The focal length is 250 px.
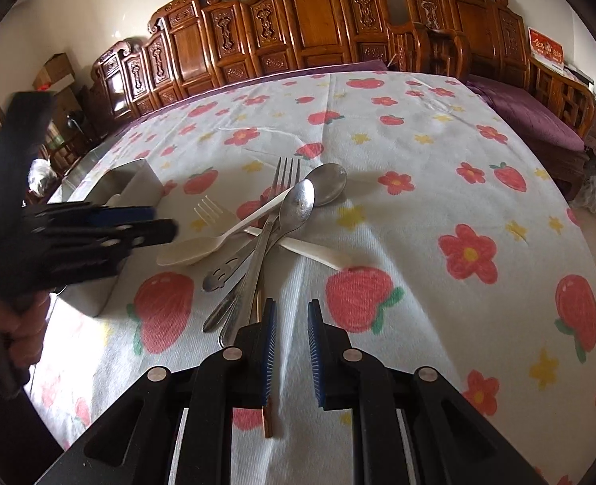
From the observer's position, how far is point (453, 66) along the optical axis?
1.610 ft

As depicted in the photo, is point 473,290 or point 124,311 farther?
point 124,311

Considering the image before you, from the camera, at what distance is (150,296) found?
19.5 centimetres

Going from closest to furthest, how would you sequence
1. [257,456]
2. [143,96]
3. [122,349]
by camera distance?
1. [257,456]
2. [122,349]
3. [143,96]

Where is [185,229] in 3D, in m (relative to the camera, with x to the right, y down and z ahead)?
(-0.118, -0.014, 0.238)

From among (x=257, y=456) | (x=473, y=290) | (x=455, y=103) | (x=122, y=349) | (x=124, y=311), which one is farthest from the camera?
(x=455, y=103)

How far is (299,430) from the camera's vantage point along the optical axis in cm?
11.4

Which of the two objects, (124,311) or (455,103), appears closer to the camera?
(124,311)

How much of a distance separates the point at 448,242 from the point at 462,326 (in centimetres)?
7.0

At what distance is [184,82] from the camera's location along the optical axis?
1094 mm

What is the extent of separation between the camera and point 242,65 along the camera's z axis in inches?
39.60

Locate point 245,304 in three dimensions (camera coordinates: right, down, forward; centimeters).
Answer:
(-3.8, 4.4, 17.0)

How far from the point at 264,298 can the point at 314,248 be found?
0.175 feet

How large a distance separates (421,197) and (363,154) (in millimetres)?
89

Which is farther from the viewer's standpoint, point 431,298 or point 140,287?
point 140,287

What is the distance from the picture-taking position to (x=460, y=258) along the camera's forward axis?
6.29 inches

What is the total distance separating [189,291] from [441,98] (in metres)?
0.49

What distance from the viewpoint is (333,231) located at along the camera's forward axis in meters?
0.20

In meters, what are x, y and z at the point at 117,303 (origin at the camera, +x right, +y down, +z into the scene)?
(-0.187, 0.062, 0.197)

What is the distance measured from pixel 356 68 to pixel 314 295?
104.1 centimetres

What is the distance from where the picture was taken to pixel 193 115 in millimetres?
491

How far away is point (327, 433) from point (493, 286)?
0.15 metres

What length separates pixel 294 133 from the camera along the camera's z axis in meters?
0.32
